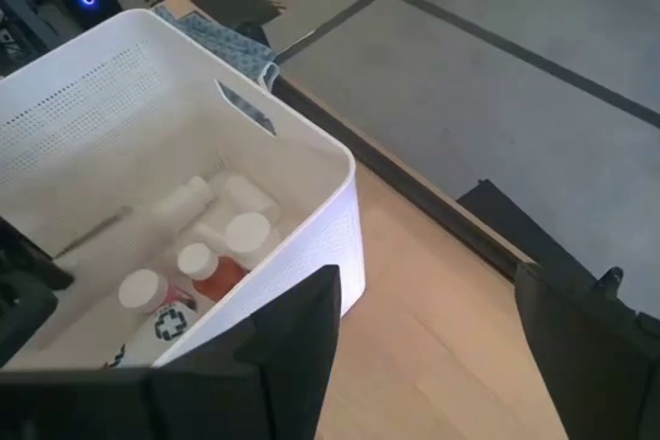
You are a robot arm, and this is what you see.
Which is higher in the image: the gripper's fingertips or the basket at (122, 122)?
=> the basket at (122, 122)
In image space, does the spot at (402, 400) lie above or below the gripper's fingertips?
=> below
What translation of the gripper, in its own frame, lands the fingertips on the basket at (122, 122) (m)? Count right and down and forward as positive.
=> (-0.289, -0.006, +0.325)
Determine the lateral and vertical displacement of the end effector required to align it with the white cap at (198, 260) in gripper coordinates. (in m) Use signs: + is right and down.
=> (-0.181, +0.102)
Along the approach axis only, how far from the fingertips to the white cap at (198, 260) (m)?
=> 0.223
